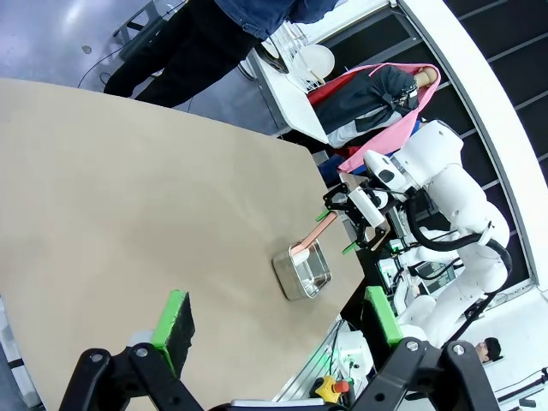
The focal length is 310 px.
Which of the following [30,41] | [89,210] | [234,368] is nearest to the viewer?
[89,210]

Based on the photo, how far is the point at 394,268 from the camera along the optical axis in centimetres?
210.7

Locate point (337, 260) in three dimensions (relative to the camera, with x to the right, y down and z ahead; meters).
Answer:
(0.217, 0.170, 1.026)

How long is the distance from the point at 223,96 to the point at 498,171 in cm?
391.0

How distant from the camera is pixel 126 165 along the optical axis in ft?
1.45

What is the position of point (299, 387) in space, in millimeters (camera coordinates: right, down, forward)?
(75, 512, 798)

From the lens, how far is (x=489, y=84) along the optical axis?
351.9cm

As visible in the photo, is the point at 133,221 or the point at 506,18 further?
the point at 506,18

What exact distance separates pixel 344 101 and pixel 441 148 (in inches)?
62.33

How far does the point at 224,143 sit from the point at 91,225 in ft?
1.41

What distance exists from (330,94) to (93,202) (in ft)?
6.49

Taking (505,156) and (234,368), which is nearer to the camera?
(234,368)

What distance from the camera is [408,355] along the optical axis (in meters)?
0.09

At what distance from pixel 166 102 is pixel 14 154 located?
102.4 centimetres

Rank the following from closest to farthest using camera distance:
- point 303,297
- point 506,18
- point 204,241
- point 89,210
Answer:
point 89,210 → point 204,241 → point 303,297 → point 506,18

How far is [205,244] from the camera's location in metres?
0.53

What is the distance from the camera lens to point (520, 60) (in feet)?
10.54

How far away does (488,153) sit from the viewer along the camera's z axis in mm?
3763

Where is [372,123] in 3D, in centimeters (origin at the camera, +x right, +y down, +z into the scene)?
(66.6, -58.5, 197.7)

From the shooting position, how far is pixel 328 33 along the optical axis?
4.53 m

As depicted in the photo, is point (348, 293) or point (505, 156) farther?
point (505, 156)

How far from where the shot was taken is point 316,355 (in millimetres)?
945

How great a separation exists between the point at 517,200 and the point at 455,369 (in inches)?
190.44
